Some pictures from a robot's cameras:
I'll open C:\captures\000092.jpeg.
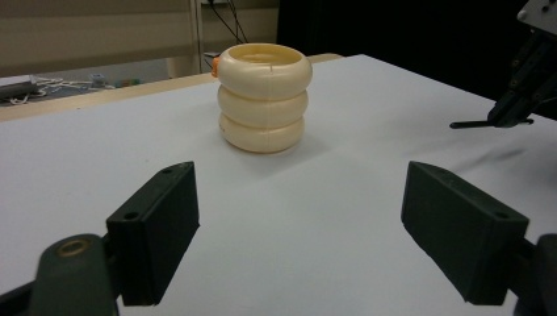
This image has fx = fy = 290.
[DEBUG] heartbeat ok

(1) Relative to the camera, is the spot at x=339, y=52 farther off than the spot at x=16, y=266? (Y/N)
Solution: Y
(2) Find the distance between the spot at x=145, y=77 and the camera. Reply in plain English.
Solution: The spot at x=145, y=77 lies at roughly 185.1cm from the camera.
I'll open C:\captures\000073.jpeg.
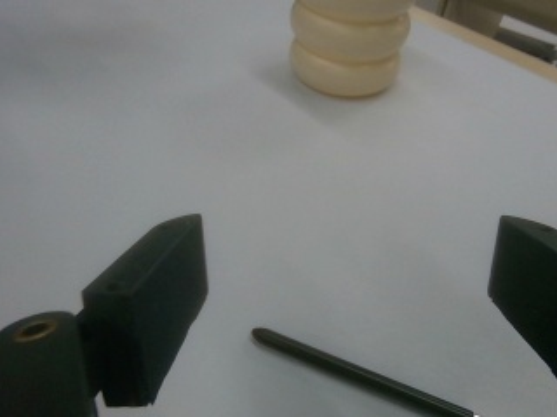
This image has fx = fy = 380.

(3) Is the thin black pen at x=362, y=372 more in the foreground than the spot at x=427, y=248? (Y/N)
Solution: Y
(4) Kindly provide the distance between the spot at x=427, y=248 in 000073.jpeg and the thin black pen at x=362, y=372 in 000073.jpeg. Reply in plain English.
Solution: Taking depth into account, the spot at x=427, y=248 in 000073.jpeg and the thin black pen at x=362, y=372 in 000073.jpeg are 9.0cm apart.
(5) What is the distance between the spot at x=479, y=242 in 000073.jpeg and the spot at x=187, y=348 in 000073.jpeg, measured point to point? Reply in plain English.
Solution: The distance separating the spot at x=479, y=242 in 000073.jpeg and the spot at x=187, y=348 in 000073.jpeg is roughly 18.1cm.
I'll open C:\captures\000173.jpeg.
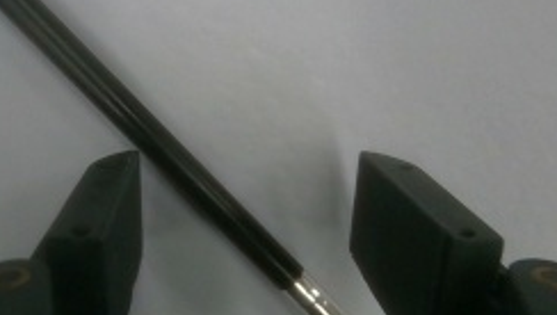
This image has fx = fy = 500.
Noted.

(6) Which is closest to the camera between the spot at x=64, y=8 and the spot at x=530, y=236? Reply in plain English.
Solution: Between the spot at x=64, y=8 and the spot at x=530, y=236, the one more in the foreground is the spot at x=64, y=8.
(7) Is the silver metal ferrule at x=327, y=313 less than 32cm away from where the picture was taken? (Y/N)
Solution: Y
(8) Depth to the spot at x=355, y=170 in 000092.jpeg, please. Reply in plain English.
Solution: Seen from the camera, the spot at x=355, y=170 in 000092.jpeg lies at a depth of 31.5cm.
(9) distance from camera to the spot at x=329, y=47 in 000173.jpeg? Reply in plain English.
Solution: In camera coordinates, the spot at x=329, y=47 in 000173.jpeg has a depth of 12.0cm.
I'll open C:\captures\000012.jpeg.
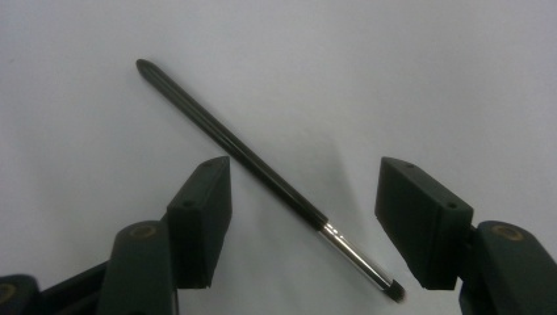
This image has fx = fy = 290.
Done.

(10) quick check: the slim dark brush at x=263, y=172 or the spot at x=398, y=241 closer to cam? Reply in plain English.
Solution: When the slim dark brush at x=263, y=172 and the spot at x=398, y=241 are compared by distance to the camera, the closer is the spot at x=398, y=241.
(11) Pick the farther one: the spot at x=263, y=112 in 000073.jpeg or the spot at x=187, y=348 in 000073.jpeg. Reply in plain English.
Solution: Of the spot at x=263, y=112 in 000073.jpeg and the spot at x=187, y=348 in 000073.jpeg, the one farther from the camera is the spot at x=263, y=112 in 000073.jpeg.
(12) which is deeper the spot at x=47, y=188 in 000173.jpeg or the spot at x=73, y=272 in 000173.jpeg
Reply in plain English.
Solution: Out of the spot at x=47, y=188 in 000173.jpeg and the spot at x=73, y=272 in 000173.jpeg, the one further from the camera is the spot at x=47, y=188 in 000173.jpeg.
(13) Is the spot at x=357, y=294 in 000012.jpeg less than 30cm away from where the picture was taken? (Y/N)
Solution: Y
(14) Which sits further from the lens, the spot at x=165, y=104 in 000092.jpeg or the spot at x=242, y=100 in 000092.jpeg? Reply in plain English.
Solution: Looking at the spot at x=242, y=100 in 000092.jpeg and the spot at x=165, y=104 in 000092.jpeg, the one further back is the spot at x=165, y=104 in 000092.jpeg.
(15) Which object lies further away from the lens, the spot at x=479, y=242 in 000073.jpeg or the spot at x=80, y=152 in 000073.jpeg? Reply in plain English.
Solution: Between the spot at x=80, y=152 in 000073.jpeg and the spot at x=479, y=242 in 000073.jpeg, the one that lies farther from the camera is the spot at x=80, y=152 in 000073.jpeg.
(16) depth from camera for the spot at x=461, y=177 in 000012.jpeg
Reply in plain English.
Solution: The estimated depth of the spot at x=461, y=177 in 000012.jpeg from the camera is 14.1cm.
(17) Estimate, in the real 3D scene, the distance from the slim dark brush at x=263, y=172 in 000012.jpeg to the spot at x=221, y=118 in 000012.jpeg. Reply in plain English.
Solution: The Euclidean distance from the slim dark brush at x=263, y=172 in 000012.jpeg to the spot at x=221, y=118 in 000012.jpeg measures 3.1cm.
